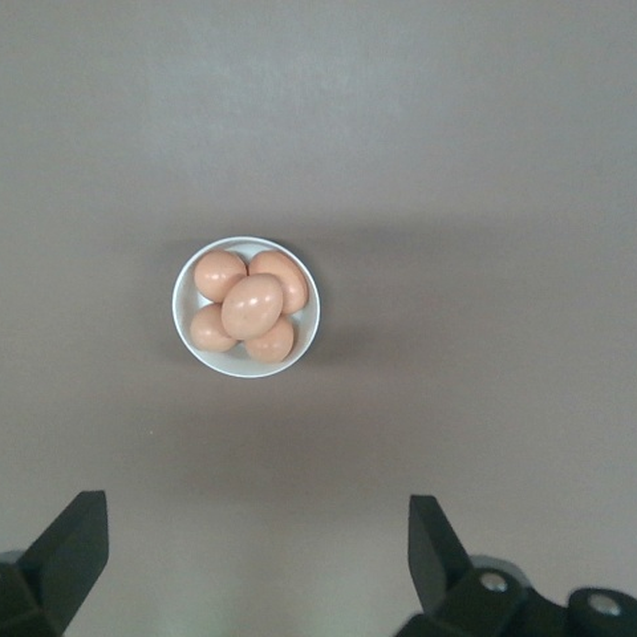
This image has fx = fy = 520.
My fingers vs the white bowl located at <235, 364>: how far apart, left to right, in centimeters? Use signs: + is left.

3.9

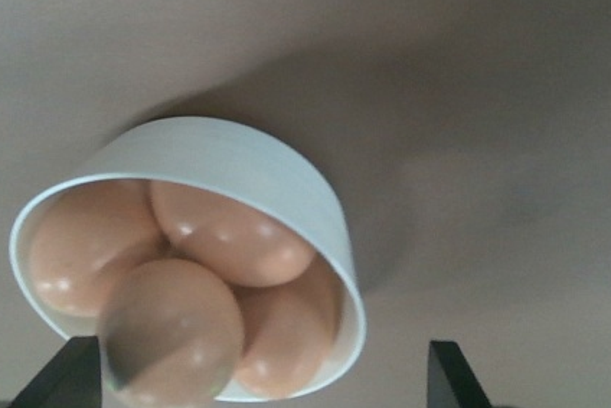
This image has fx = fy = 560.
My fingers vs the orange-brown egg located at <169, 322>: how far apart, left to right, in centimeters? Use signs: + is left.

2.7

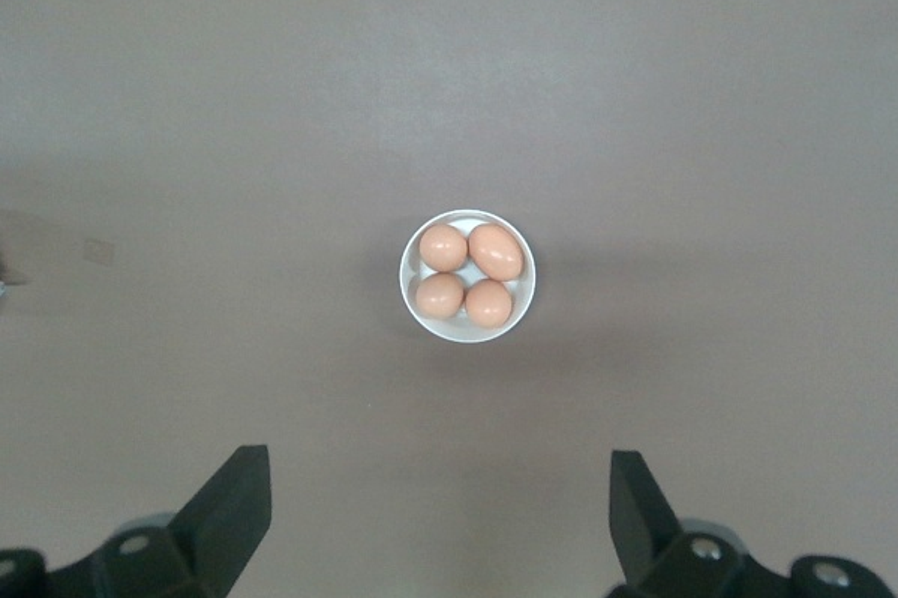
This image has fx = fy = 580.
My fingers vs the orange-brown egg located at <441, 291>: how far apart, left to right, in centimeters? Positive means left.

2.3

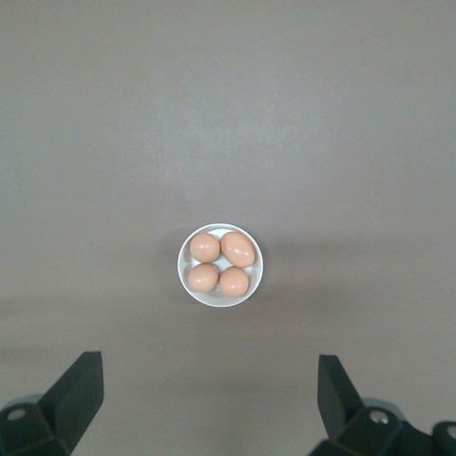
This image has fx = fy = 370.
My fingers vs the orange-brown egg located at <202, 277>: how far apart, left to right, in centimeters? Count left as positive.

3.5

